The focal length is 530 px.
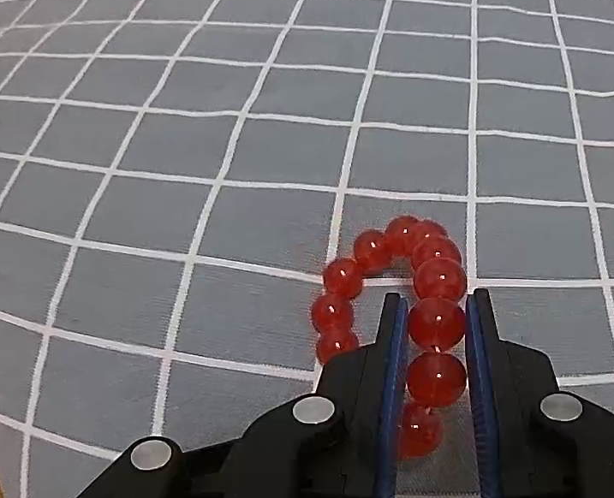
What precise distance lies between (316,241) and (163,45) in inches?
5.96

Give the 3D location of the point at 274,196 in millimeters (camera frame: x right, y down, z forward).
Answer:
(-13, -20, 203)

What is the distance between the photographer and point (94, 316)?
180 millimetres

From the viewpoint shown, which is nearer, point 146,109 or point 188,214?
point 188,214

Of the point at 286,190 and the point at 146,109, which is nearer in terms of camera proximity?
the point at 286,190

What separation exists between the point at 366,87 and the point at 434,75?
0.035 metres

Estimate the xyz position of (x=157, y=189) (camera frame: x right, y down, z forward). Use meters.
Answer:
(-0.062, -0.022, 0.208)

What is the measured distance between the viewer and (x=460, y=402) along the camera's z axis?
0.153 m

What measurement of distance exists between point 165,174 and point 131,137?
0.031 m

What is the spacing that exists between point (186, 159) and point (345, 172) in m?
0.068

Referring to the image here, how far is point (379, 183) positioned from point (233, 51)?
4.45 inches

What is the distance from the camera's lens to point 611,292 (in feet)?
0.547

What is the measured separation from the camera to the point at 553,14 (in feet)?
0.875

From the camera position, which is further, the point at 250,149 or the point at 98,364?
the point at 250,149

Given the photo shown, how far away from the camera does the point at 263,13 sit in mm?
274

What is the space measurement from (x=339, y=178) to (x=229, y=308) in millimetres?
68

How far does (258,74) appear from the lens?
244 mm

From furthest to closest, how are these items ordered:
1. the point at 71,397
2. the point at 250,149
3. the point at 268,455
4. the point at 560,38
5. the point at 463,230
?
the point at 560,38 > the point at 250,149 > the point at 463,230 > the point at 71,397 > the point at 268,455

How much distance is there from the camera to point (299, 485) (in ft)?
0.233

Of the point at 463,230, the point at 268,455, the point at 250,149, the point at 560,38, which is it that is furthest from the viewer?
the point at 560,38

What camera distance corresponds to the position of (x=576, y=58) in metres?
0.241

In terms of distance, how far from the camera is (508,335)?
16.4cm

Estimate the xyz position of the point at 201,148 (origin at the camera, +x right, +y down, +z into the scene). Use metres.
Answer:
(-0.046, -0.041, 0.219)
